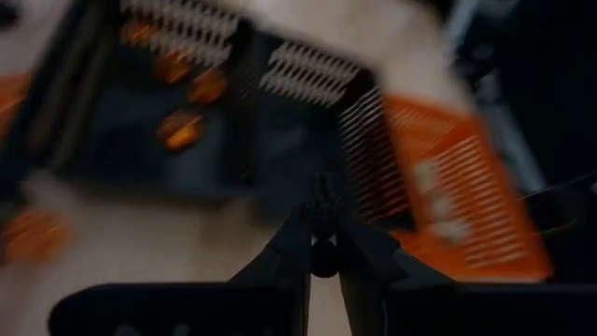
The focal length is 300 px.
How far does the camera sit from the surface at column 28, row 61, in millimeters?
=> approx. 201 millimeters
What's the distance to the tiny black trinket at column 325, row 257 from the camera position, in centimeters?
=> approx. 8.9 centimeters
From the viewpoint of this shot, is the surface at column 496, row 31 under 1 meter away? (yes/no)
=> yes
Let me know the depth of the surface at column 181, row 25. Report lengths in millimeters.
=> approx. 231 millimeters
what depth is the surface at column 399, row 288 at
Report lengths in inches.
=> approx. 2.2 inches
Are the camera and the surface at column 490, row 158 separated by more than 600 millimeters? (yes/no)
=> no
